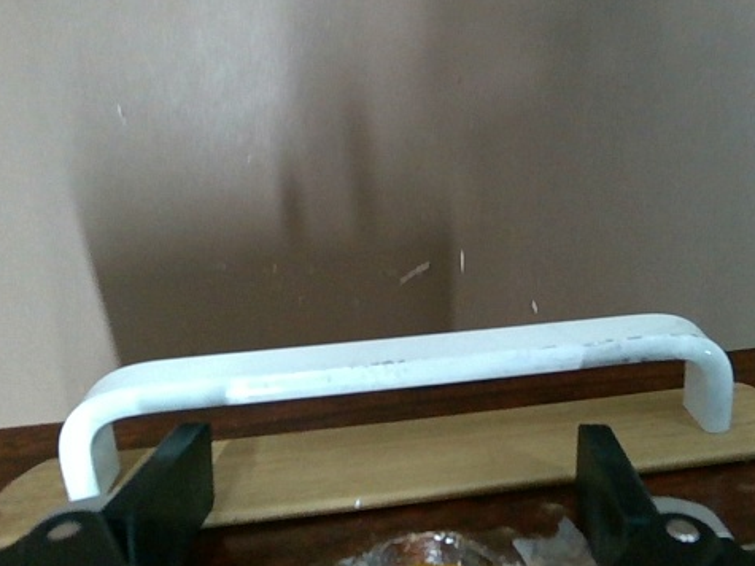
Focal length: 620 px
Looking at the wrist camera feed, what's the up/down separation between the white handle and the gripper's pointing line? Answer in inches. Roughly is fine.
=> 1 in up.
